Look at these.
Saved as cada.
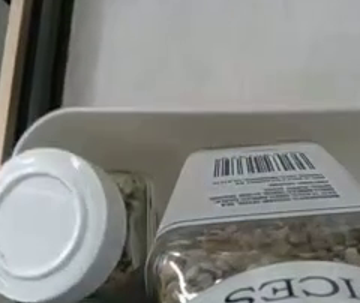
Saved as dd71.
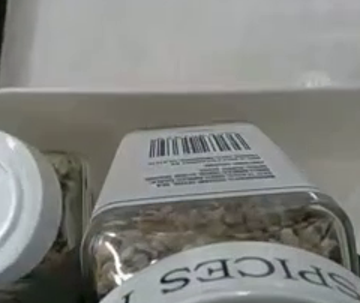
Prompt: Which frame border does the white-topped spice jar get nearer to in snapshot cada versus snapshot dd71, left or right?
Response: Right

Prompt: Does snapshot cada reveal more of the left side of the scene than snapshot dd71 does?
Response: Yes

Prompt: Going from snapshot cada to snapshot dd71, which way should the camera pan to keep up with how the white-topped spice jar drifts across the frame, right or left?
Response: Left

